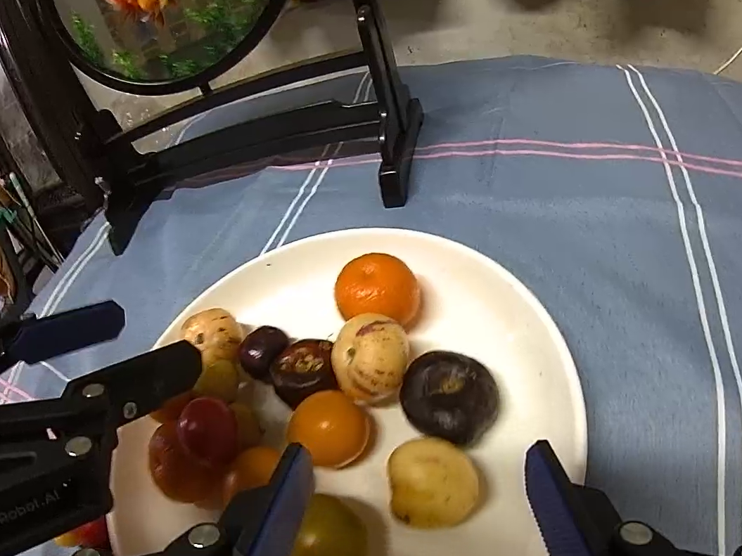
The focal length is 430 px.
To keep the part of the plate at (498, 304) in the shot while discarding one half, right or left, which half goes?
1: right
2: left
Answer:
2
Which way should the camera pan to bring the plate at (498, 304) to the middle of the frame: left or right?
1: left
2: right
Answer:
2
